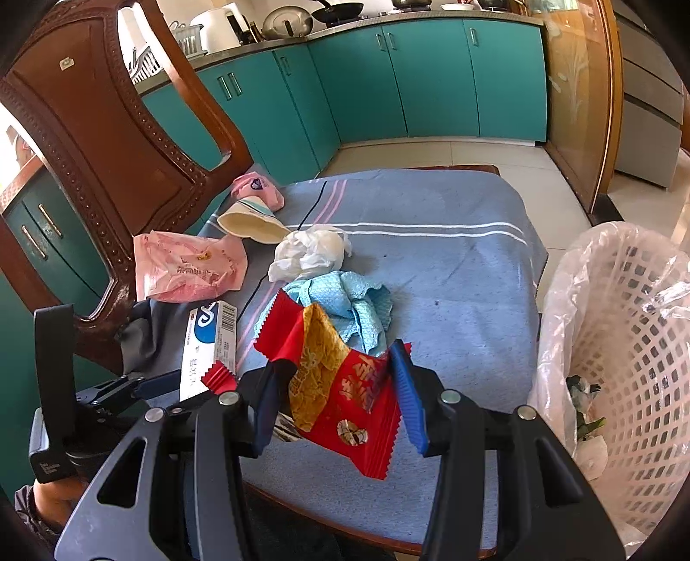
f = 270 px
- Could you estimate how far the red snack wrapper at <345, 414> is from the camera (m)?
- From the lens, the red snack wrapper at <345, 414> is about 0.098 metres away.
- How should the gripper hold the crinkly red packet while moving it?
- Gently but securely, without crushing it
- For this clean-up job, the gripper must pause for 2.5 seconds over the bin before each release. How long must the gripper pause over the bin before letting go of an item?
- It must pause for 2.5 seconds before each release.
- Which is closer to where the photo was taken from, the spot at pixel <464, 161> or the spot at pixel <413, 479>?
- Of the spot at pixel <413, 479> and the spot at pixel <464, 161>, the one nearer the lens is the spot at pixel <413, 479>.
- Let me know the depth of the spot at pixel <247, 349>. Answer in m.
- The camera's distance to the spot at pixel <247, 349> comes out to 0.232 metres.
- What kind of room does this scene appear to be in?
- A kitchen
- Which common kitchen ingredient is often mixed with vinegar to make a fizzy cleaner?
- Baking soda
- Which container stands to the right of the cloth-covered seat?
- A lined, perforated white bin
